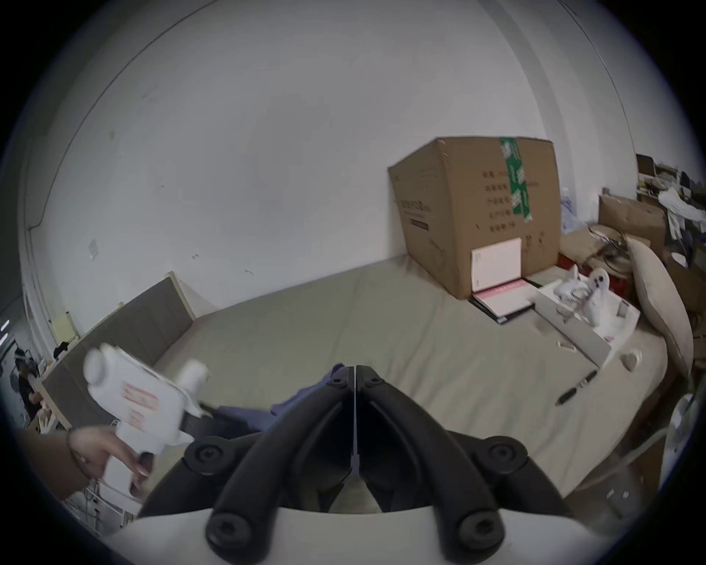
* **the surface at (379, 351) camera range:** 20.4 inches
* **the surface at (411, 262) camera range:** 40.3 inches
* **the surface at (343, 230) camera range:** 43.5 inches
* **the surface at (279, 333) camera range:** 28.7 inches
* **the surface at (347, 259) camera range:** 45.9 inches
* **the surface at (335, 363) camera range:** 20.3 inches
